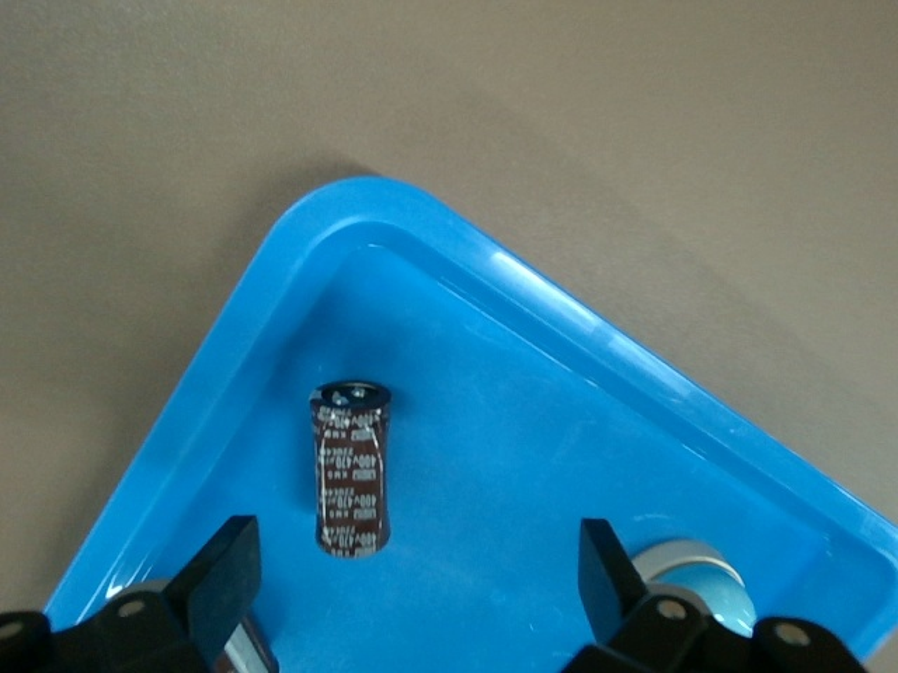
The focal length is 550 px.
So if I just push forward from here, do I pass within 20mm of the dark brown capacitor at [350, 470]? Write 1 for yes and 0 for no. 0
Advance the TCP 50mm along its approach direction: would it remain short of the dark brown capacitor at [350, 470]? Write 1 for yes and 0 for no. 0
